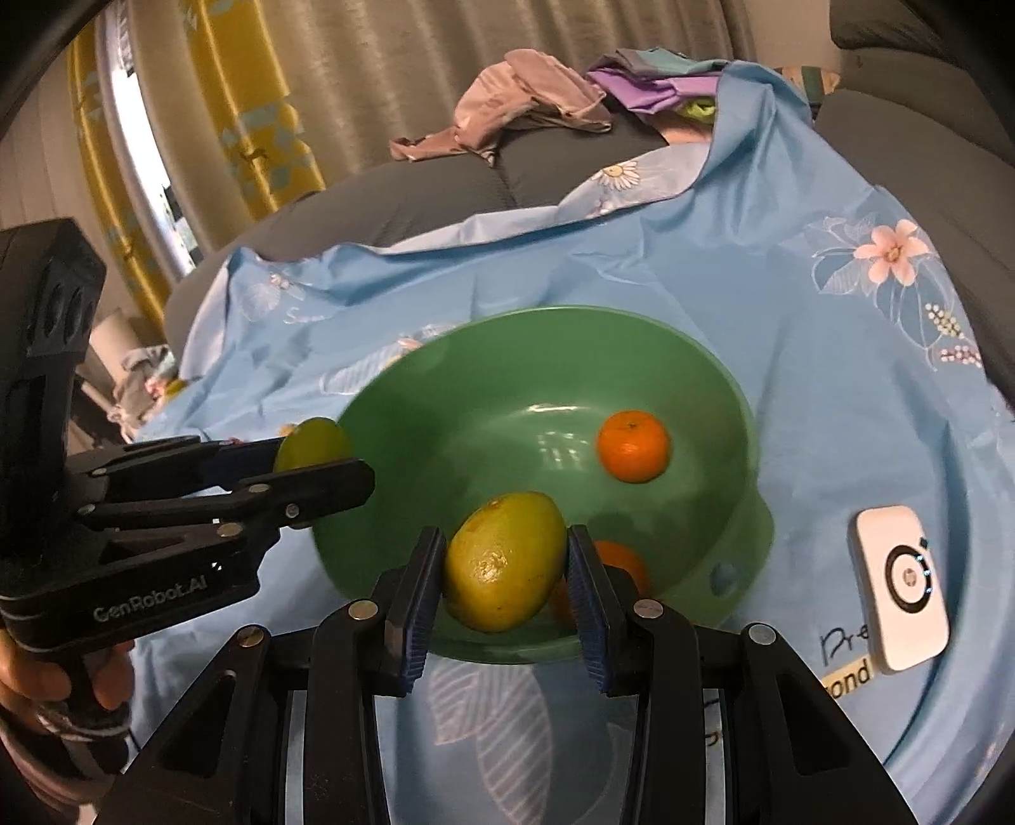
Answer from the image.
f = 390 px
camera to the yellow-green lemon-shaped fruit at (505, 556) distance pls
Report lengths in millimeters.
100
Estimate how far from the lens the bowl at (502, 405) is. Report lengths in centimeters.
27.0
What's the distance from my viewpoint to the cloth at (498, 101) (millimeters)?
441
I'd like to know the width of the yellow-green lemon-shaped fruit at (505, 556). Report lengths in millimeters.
33
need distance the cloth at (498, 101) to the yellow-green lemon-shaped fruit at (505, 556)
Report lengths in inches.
25.4
